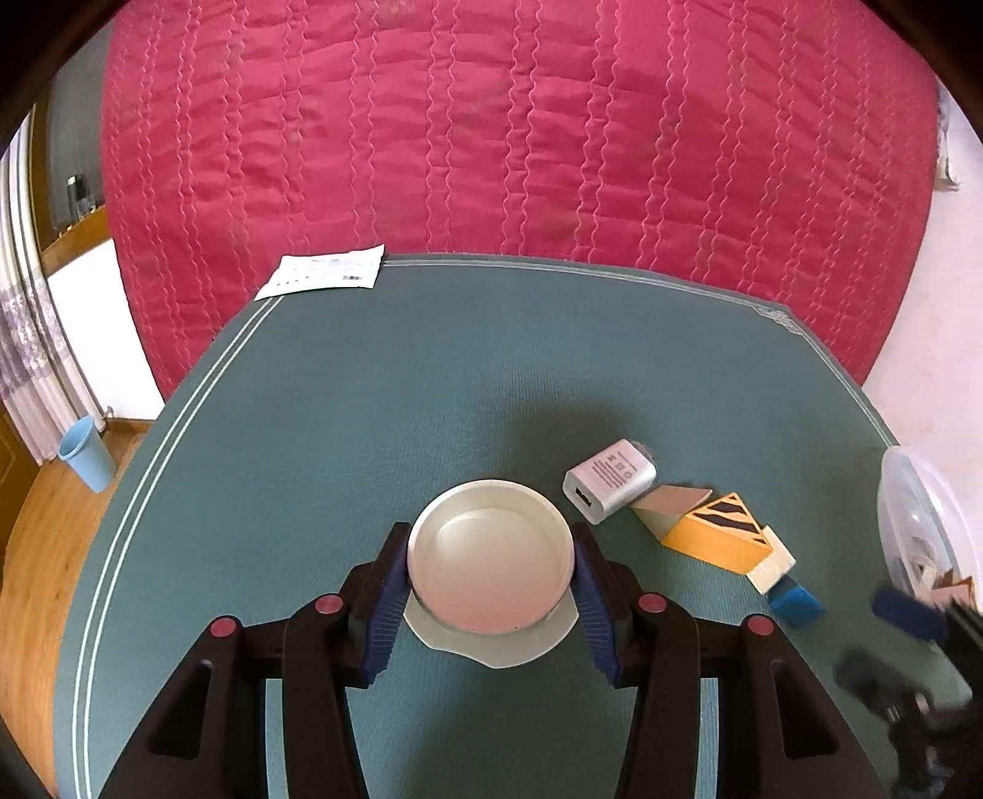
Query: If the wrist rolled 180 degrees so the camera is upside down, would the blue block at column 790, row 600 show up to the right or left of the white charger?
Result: Left.
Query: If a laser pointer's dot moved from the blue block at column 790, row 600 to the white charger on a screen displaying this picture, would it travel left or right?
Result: Left.
